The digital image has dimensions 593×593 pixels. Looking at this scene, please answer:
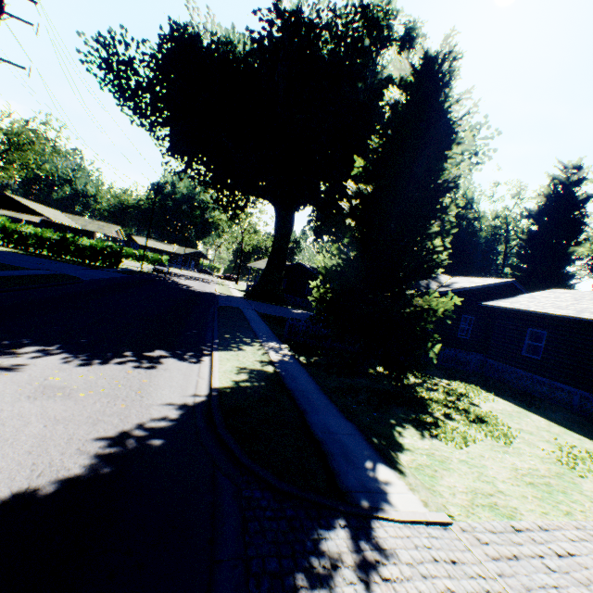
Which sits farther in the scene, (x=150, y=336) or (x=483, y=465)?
(x=150, y=336)

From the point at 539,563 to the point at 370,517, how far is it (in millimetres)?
2414

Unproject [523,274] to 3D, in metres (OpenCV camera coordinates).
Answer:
(28.51, -2.73, 37.16)

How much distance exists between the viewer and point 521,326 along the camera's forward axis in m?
17.7

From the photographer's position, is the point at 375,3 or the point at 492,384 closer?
the point at 492,384

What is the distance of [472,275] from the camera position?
43969 mm

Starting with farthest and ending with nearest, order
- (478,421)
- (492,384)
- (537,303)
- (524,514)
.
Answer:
(537,303) → (492,384) → (478,421) → (524,514)

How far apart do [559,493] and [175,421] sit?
8.01m

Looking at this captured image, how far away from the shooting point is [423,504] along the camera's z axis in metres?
4.69

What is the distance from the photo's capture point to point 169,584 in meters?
2.79

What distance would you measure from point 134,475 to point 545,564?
580 cm

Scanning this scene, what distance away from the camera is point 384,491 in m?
4.78

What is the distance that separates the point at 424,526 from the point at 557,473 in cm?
532

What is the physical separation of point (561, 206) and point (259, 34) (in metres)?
37.8

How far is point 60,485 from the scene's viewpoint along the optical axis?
142 inches

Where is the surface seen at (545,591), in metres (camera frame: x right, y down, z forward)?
(3.09, 3.66, 3.68)

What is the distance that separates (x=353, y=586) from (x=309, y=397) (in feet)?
16.3

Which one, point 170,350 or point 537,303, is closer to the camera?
point 170,350

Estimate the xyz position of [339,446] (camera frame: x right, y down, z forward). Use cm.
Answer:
(85, 297, 588)

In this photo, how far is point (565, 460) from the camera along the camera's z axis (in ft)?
26.0

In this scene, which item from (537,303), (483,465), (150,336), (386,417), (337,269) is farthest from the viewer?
(537,303)

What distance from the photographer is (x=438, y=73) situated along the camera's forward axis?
1109 centimetres

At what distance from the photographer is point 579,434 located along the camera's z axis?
10.8 metres
